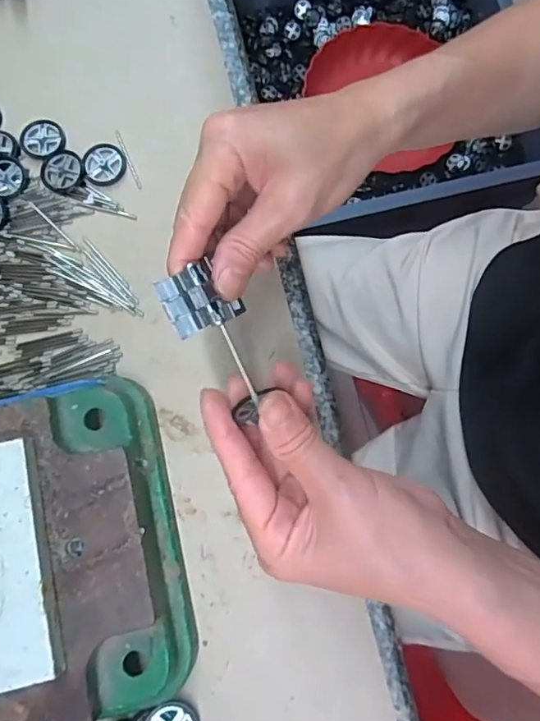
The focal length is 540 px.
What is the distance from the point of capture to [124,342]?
323 millimetres

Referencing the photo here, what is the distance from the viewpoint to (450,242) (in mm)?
508

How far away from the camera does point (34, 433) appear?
0.909 feet

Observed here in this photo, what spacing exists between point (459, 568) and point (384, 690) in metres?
0.105

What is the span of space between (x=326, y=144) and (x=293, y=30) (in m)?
0.705

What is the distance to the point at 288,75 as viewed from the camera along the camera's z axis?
0.798 meters

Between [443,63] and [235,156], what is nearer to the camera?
[235,156]

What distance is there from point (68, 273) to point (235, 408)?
14.7 cm

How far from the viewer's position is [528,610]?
23.9 centimetres

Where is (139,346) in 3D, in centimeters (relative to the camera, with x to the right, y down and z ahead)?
(-7.8, -0.9, 32.3)

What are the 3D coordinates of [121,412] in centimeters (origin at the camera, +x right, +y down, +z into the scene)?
(-7.9, 2.7, 29.0)

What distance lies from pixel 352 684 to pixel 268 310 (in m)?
0.202

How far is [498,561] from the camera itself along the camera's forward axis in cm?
25.0

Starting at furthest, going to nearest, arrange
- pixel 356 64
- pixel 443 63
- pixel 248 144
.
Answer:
pixel 356 64
pixel 443 63
pixel 248 144

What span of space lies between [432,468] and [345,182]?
0.358 metres

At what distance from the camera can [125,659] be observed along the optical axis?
0.273 meters

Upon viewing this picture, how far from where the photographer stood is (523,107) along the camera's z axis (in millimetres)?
299

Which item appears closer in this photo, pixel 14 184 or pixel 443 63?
pixel 443 63

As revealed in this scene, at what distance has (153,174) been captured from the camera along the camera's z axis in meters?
0.336

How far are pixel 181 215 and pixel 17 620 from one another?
0.196m

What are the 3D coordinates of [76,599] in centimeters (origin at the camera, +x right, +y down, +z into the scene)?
(-9.1, 11.1, 26.4)

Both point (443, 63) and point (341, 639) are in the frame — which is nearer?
point (443, 63)

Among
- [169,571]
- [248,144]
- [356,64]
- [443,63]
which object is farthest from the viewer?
[356,64]
